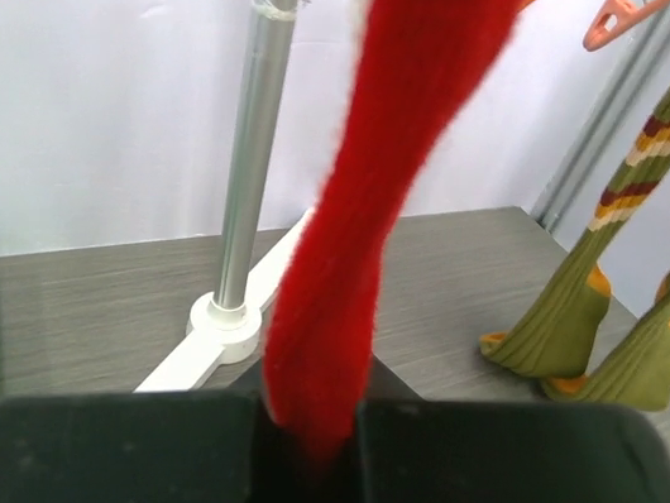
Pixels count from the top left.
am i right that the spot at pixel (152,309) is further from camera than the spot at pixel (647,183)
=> yes
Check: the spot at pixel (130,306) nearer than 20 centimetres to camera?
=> no
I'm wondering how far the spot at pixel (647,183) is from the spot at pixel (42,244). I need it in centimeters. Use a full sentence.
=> The spot at pixel (42,244) and the spot at pixel (647,183) are 47.0 centimetres apart.
